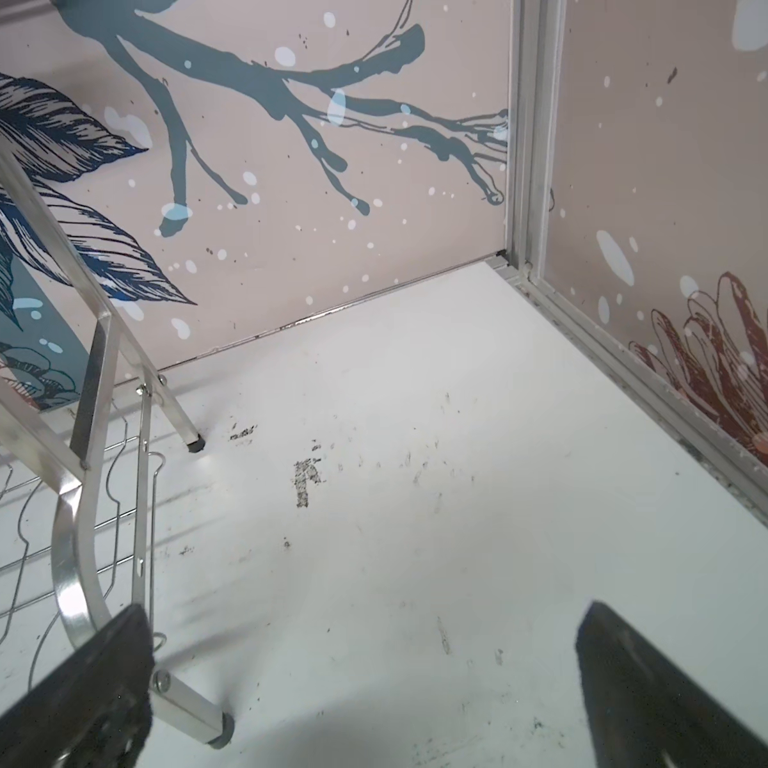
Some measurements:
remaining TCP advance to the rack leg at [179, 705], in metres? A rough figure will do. 0.06 metres
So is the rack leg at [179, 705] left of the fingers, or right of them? Left
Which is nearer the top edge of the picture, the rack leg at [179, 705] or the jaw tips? The jaw tips
